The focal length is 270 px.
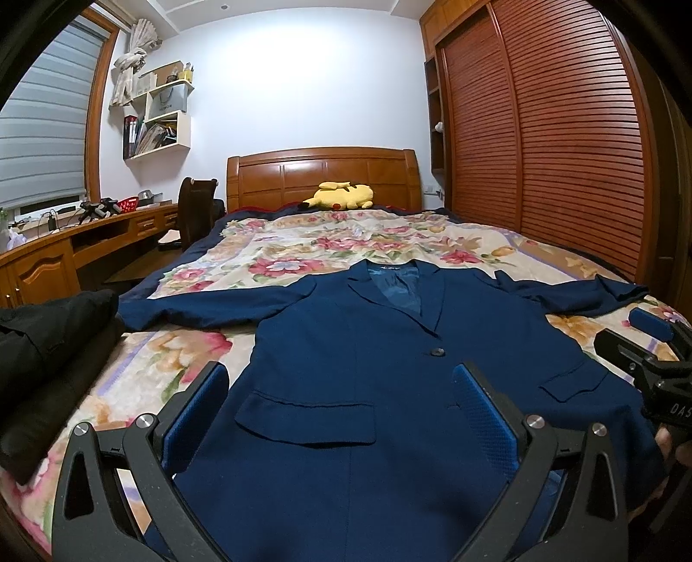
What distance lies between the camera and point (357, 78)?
1.516 metres

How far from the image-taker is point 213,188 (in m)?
1.331

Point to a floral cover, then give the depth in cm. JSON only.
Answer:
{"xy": [302, 250], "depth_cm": 84.7}

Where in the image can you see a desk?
(65,246)

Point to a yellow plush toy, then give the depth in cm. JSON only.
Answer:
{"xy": [341, 197], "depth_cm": 154.5}

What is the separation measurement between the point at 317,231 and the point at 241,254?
41.2 cm

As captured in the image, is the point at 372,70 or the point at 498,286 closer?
the point at 498,286

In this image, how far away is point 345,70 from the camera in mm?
1481

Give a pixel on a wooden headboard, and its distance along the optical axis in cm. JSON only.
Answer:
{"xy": [325, 172], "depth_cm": 168.2}

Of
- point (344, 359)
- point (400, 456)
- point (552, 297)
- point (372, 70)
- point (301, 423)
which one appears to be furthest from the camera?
point (372, 70)

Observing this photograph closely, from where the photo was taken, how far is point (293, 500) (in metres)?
0.135

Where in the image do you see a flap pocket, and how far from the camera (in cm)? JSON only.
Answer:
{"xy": [307, 422], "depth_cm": 19.9}

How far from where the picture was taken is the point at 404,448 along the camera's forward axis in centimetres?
16.8

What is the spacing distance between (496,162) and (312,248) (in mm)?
975

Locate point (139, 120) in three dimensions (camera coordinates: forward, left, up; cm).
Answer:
(123.1, 145.8, 124.9)

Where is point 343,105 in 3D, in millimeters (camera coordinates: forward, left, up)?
(1590, -39, 1335)

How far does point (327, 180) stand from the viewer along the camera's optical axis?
5.543 ft

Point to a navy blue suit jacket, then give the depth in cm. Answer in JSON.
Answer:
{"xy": [368, 346], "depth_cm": 29.9}

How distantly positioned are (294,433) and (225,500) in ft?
0.264

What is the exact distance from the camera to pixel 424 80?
1529mm

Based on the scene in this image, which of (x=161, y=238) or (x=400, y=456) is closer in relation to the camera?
(x=400, y=456)

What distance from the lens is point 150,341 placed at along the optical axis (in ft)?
1.108

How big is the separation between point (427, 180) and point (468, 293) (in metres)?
1.680
